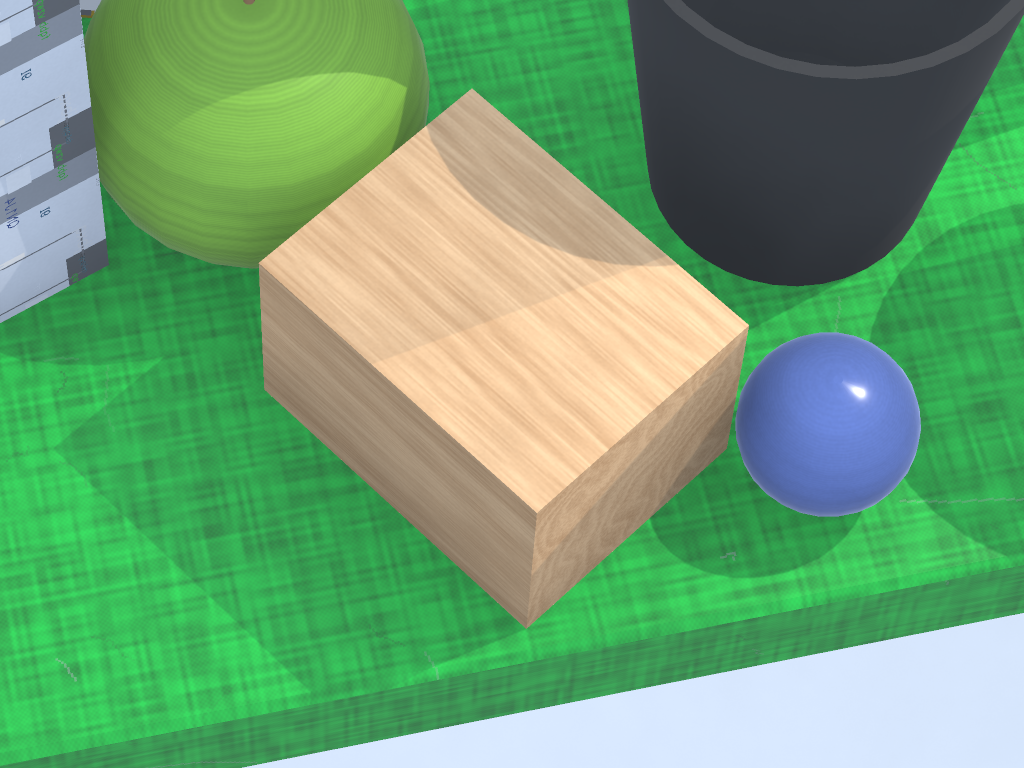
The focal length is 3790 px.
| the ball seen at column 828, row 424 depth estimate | 797mm |
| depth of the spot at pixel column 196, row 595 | 814mm |
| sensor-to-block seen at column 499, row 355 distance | 783mm |
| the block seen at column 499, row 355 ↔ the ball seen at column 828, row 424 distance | 72mm |
